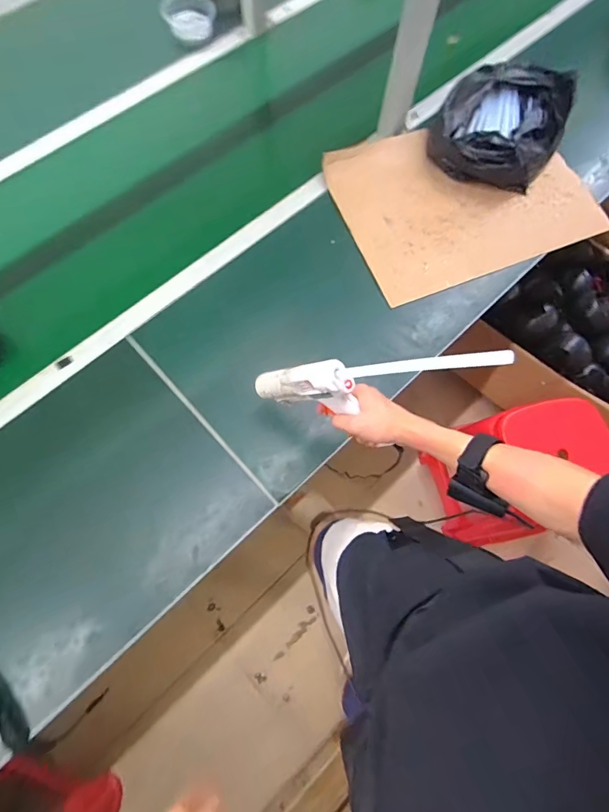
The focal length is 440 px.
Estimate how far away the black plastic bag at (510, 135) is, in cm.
91.3
